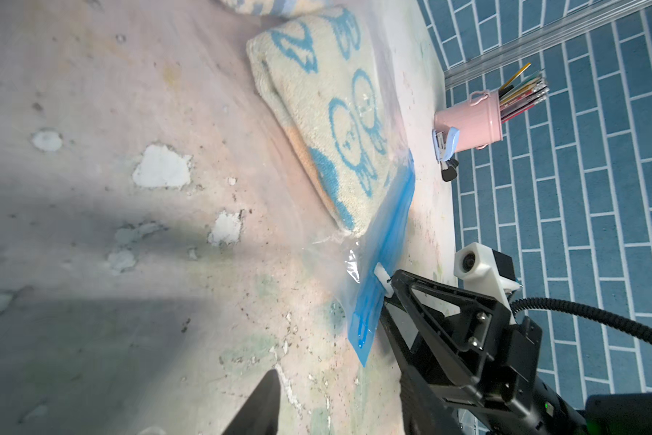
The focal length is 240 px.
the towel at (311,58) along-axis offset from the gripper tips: 4.5 inches.
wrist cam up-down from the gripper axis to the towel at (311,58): Up by 4.3 inches.
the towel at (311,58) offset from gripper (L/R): Left by 0.7 inches.
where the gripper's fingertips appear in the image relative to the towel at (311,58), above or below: Below.
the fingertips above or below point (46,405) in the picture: Above.
